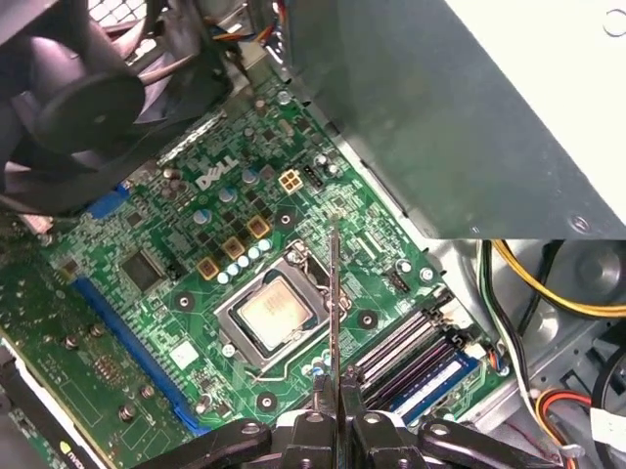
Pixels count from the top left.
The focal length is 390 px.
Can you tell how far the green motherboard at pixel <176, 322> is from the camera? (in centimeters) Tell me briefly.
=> Roughly 22.4 centimeters from the viewpoint.
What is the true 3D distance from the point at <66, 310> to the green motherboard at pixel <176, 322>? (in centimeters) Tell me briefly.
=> Roughly 5.7 centimeters.
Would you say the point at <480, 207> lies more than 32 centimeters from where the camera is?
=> No
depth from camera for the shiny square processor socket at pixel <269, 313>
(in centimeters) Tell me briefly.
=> About 21.9 centimeters from the camera.
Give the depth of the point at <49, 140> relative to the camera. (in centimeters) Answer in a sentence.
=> I'd estimate 12.0 centimeters.
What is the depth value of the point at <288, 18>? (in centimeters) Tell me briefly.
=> Estimated at 17.2 centimeters.
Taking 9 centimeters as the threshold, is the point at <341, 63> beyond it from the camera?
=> Yes
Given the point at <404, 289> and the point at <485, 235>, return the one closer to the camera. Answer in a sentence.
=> The point at <485, 235> is the nearer one.
